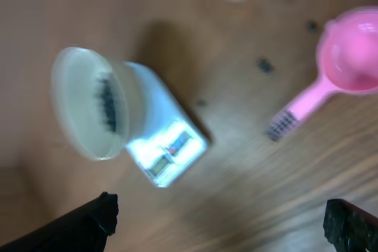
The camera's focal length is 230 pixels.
How big is the gap between the gripper tips and the scoop located at (362, 51)? In metres, please. A rough figure will do.

0.21 meters

Still short of the bowl located at (89, 101) after the jaws advance 0.5 meters straight ahead? Reply YES or NO.

NO

what sideways move puts the gripper in line with the bowl located at (89, 101)? In metres, please. A rough figure will do.

0.24 meters left

